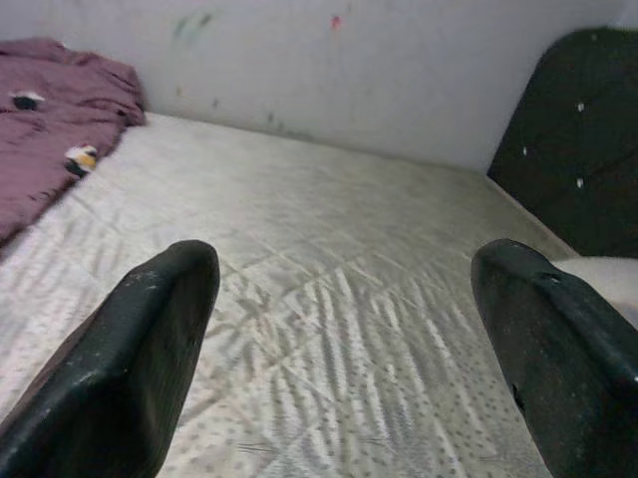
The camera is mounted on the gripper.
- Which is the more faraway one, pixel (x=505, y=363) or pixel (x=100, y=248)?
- Pixel (x=100, y=248).
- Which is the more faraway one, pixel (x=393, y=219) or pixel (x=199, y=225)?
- Pixel (x=393, y=219).
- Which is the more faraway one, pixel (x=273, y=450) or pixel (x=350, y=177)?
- Pixel (x=350, y=177).
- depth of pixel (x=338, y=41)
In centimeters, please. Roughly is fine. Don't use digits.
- One hundred twenty-five centimetres.
